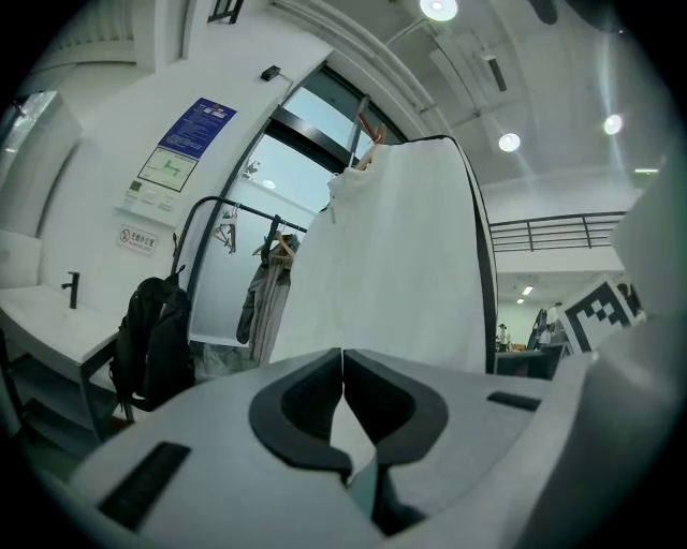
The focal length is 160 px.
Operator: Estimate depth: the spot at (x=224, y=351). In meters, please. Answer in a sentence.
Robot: The photo places the spot at (x=224, y=351) at a depth of 1.040 meters.
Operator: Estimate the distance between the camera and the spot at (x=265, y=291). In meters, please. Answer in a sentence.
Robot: The camera is separated from the spot at (x=265, y=291) by 0.869 meters.
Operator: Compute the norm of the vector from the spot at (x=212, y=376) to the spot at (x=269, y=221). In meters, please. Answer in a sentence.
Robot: The spot at (x=212, y=376) and the spot at (x=269, y=221) sit about 1.383 meters from each other.
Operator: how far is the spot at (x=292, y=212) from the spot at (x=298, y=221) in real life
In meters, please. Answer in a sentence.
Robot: The spot at (x=298, y=221) and the spot at (x=292, y=212) sit about 0.092 meters from each other.
